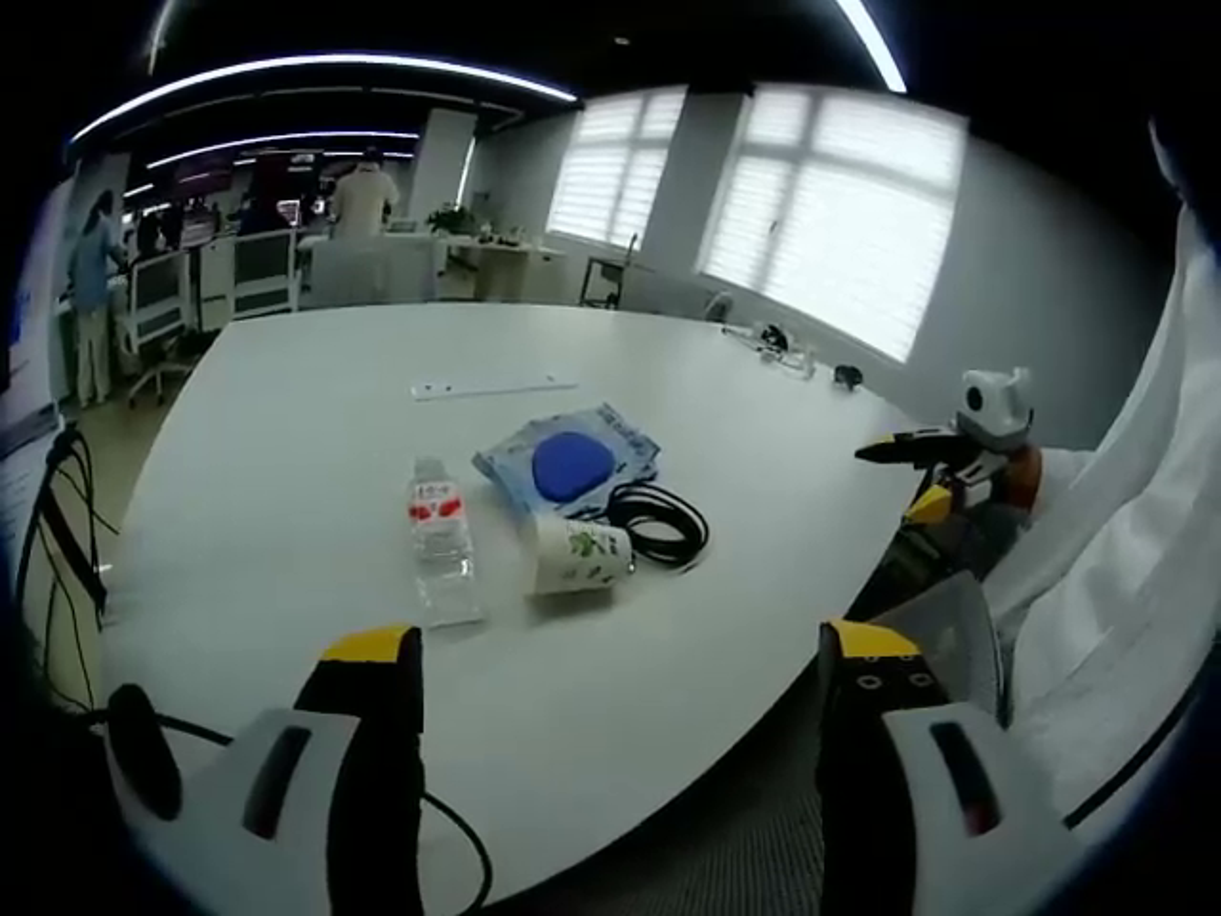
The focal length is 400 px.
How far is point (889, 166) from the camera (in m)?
1.61
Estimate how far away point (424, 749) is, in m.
0.18
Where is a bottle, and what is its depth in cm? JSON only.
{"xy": [434, 497], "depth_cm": 31.1}
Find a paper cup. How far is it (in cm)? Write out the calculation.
Location: (579, 554)
Endpoints: (582, 521), (582, 588)
Apparent span = 588 - 521 = 67 px
True span ≈ 5.5 cm
Depth = focal length × true span / apparent span = 400 × 5.5 / 67 = 32.8 cm
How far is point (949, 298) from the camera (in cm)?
159.0
